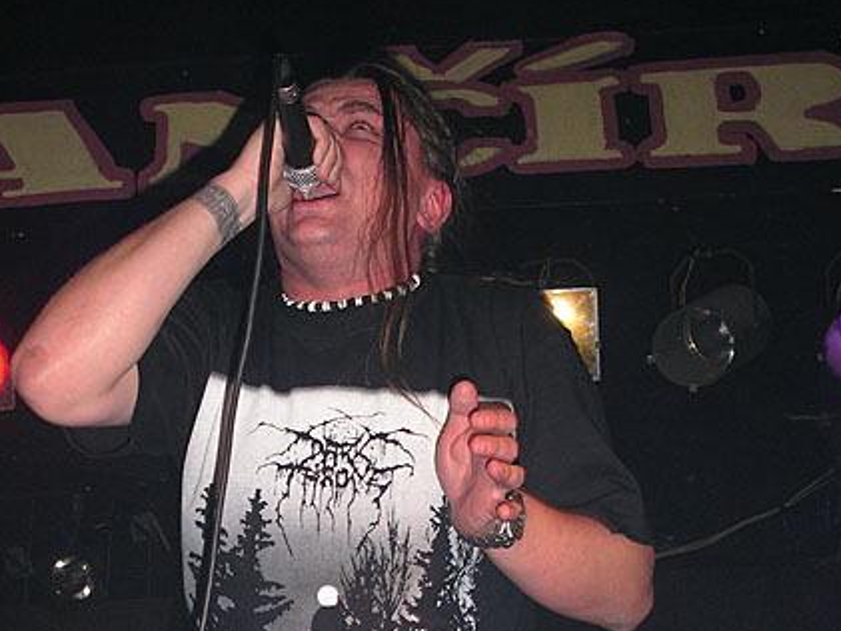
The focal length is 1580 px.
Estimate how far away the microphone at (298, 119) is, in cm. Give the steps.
Edges: (287, 58), (301, 193)
Actual span across the view ≈ 14.3 cm
Span in the image = √((301 - 287)² + (193 - 58)²) = 136 px
Depth = focal length · actual span / span in the image = 1580 · 14.3 / 136 = 166.1 cm
